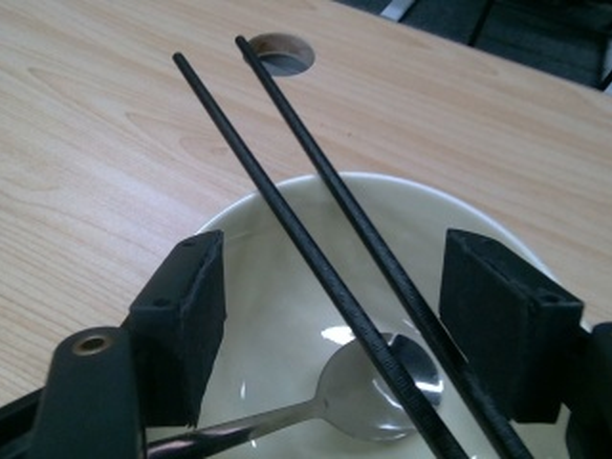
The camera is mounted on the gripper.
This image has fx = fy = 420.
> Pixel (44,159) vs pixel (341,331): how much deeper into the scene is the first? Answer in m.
0.064 m
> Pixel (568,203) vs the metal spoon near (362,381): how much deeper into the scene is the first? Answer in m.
0.096 m
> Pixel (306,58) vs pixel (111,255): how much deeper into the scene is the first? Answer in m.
0.098 m
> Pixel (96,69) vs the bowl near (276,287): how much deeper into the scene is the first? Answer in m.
0.111 m
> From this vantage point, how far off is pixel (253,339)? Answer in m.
0.146 m
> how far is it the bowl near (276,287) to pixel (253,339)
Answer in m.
0.020 m
